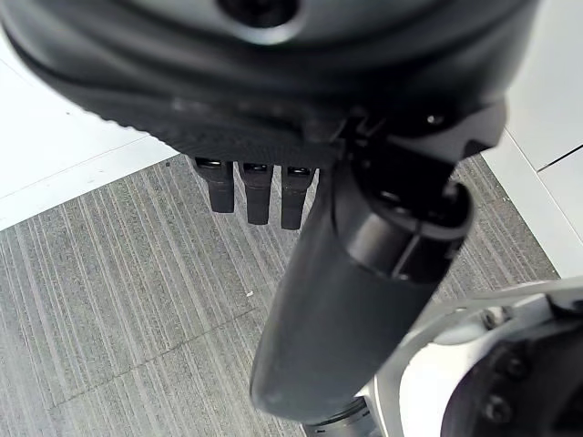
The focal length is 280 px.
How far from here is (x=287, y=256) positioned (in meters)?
0.624

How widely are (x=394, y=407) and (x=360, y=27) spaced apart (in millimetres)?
137

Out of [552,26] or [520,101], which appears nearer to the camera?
[552,26]

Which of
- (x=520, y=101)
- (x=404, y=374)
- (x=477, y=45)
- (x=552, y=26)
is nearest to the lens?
(x=477, y=45)

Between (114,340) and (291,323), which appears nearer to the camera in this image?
(291,323)

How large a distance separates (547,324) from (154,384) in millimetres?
679

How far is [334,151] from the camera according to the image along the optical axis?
2.26 inches

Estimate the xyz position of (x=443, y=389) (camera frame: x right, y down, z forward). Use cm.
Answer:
(4.6, 5.2, 9.0)

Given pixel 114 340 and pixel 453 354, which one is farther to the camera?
pixel 114 340

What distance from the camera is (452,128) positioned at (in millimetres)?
55

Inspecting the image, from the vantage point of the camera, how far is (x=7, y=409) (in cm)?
56.3

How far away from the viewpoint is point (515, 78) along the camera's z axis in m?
0.513

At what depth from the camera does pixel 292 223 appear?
0.474 feet

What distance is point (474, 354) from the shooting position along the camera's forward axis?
85 millimetres

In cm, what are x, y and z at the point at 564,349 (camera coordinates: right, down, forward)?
(6.8, 3.1, 7.1)

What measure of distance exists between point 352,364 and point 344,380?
0.010m

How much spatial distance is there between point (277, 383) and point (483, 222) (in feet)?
2.191

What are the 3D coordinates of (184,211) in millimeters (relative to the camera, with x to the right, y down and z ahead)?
(-277, -40, 645)

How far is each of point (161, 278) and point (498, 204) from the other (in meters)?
0.769

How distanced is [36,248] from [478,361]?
850 millimetres

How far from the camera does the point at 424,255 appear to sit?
0.157 feet

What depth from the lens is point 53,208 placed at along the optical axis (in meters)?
0.643

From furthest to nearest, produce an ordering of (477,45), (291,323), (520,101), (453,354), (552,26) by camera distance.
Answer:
(520,101) > (552,26) > (453,354) > (291,323) > (477,45)
